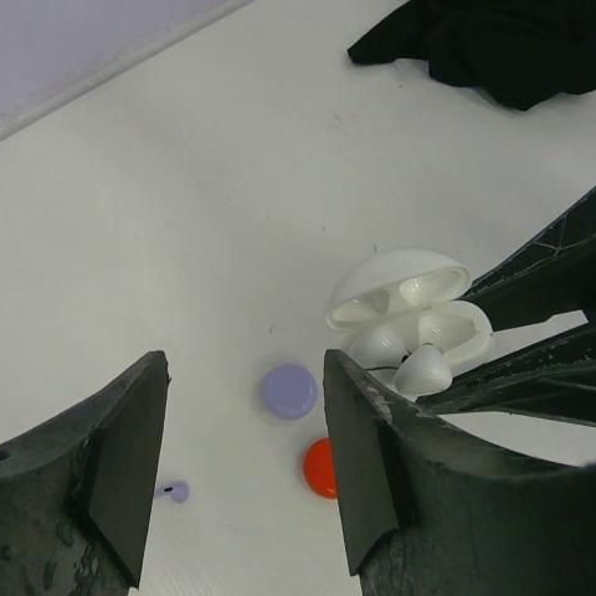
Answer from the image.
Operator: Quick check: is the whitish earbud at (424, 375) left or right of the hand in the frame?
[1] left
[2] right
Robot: 2
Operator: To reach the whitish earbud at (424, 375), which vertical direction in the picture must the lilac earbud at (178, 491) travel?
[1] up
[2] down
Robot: 1
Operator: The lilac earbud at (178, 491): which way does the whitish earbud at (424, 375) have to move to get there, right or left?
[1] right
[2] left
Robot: 2
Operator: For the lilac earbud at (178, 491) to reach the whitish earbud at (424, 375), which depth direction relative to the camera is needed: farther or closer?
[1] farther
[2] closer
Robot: 2
